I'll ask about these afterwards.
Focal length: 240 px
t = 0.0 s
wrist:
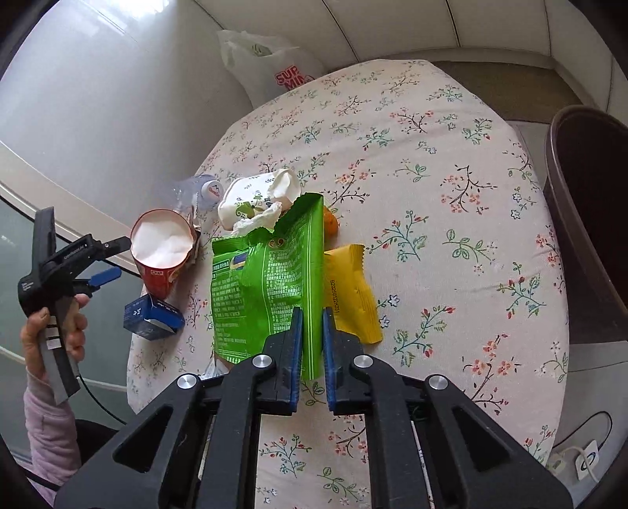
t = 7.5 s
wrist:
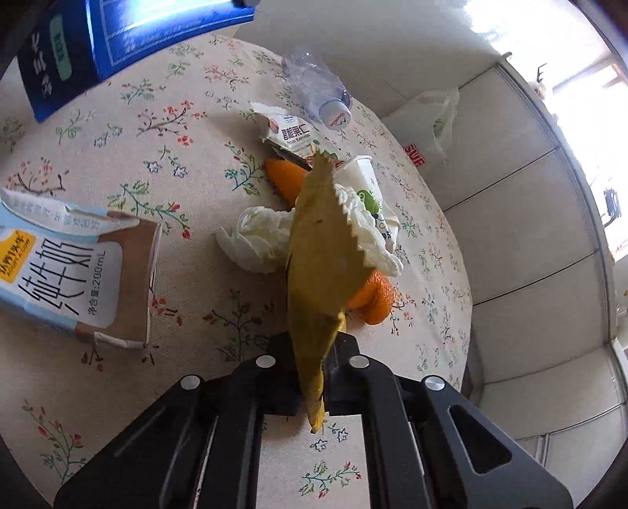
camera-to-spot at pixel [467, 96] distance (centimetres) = 64.9
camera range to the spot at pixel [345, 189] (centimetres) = 15.2
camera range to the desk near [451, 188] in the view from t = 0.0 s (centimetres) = 18.3
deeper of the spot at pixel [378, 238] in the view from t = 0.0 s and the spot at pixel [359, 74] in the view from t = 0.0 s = spot at pixel [359, 74] in the view from t = 0.0 s
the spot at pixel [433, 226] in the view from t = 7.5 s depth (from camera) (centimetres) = 36.6
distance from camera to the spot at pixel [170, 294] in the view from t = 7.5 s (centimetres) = 10.4
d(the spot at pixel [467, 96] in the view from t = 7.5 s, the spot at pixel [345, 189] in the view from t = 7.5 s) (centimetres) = 95.7
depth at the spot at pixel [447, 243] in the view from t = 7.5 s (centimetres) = 39.1
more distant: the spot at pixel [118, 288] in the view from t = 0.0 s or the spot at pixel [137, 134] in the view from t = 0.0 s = spot at pixel [137, 134] in the view from t = 0.0 s
